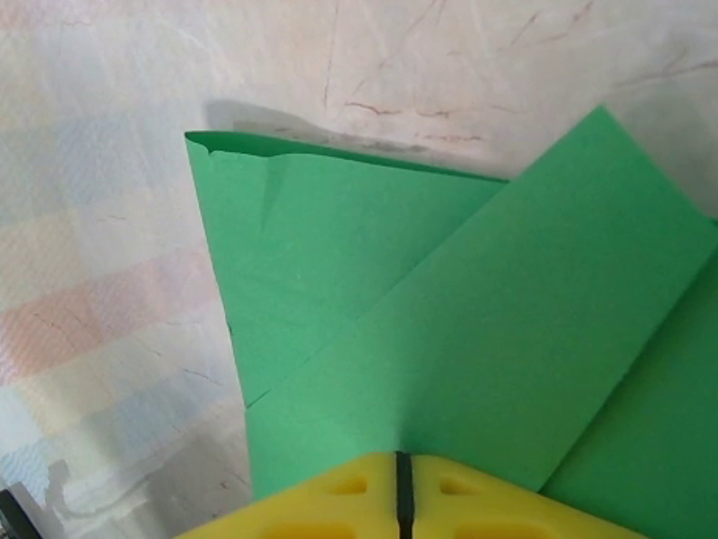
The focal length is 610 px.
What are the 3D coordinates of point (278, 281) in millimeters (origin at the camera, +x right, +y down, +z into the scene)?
(-12, 2, 97)

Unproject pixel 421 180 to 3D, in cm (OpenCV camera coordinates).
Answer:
(0.7, -1.0, 7.0)

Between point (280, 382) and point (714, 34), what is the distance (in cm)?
8.5

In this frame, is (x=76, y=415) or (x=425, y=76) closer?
(x=425, y=76)

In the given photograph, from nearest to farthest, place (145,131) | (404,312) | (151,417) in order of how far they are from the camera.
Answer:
(404,312)
(145,131)
(151,417)

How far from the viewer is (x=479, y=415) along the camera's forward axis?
7.7cm

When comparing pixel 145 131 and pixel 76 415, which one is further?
pixel 76 415

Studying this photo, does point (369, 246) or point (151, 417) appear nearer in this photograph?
point (369, 246)

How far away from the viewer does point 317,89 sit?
8.0cm

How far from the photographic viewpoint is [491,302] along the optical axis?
0.227 ft

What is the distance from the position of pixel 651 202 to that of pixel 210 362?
0.103 m

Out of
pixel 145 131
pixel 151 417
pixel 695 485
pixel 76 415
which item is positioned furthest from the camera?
pixel 76 415

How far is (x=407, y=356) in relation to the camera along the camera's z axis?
0.082 metres

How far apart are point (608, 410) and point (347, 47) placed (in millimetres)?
52

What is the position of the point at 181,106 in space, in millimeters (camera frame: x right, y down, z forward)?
(-30, -28, 105)

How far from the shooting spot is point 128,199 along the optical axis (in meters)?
0.135

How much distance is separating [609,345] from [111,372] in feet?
0.527

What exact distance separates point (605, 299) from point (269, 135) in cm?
5.4

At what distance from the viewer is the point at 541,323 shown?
6.5 centimetres

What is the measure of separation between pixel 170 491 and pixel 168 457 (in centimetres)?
1.7

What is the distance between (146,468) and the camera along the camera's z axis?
19.4 centimetres

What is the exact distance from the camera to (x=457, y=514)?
0.230ft

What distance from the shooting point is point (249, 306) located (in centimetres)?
10.6
